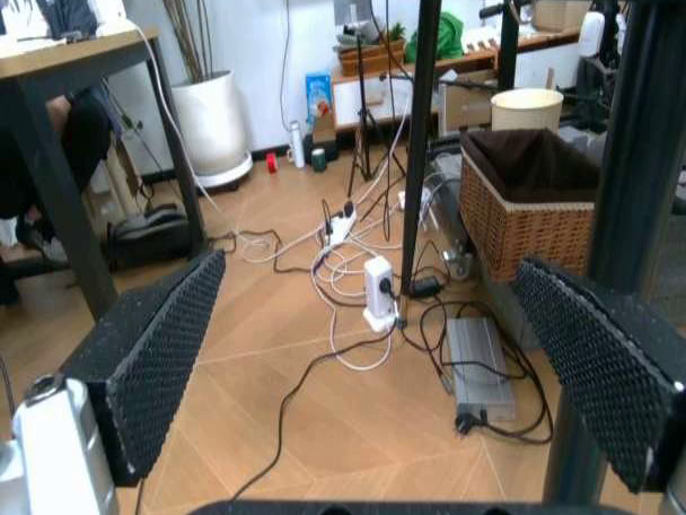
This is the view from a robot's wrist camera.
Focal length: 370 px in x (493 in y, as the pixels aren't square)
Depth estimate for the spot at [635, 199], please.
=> 26.7 centimetres
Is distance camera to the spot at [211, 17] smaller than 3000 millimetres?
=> Yes
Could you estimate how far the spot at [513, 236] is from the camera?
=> 97.5 centimetres
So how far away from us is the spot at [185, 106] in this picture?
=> 202.3 centimetres
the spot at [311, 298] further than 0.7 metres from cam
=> Yes
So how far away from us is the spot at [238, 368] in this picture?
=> 115.2 centimetres
